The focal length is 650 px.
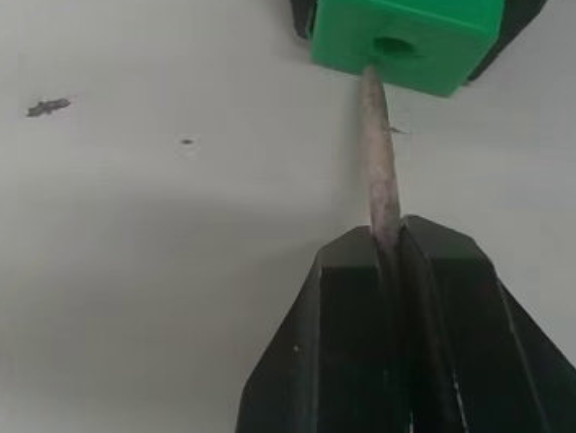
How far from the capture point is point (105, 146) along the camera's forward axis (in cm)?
11.8

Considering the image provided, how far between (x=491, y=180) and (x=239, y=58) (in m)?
0.053

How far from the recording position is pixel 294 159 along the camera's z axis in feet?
0.387

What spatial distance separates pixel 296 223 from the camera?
0.115 meters

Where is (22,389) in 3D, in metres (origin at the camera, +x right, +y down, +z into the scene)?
(-0.044, 0.028, 0.110)

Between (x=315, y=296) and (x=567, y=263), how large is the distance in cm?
6.3

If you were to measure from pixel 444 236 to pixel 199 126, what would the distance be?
0.180 feet

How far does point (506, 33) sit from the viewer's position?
0.357 feet

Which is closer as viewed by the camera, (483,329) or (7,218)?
(483,329)

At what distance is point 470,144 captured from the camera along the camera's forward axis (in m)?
0.118

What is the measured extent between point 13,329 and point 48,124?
0.037 meters

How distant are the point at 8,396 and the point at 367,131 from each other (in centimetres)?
7.5

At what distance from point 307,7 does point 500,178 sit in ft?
0.155

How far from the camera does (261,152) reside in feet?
0.387

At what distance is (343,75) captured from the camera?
0.121m

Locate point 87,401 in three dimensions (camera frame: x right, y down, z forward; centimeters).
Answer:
(-3.3, 3.0, 10.9)

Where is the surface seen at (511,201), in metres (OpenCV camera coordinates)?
(0.041, -0.003, 0.116)

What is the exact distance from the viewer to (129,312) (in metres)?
0.112

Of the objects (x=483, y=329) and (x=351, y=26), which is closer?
(x=483, y=329)

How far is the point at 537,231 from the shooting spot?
11.5 cm
